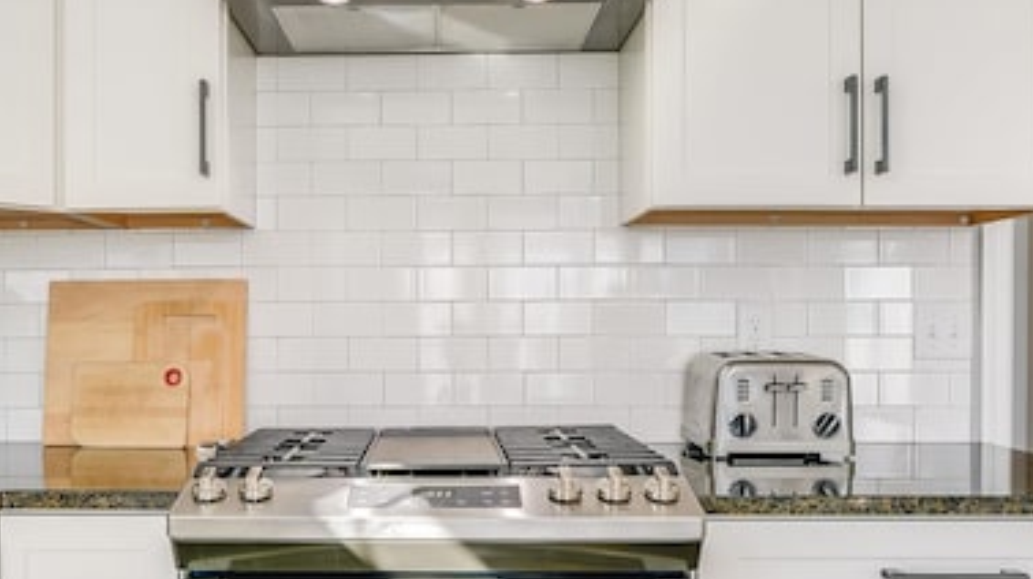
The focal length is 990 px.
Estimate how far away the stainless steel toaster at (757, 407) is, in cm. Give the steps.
Endpoints: (680, 406), (853, 409)
True span ~ 34.7 cm
Span in the image = sqrt((853 - 680)**2 + (409 - 406)**2) = 173 px
Depth = focal length * true span / span in the image = 990 * 34.7 / 173 = 198.6 cm
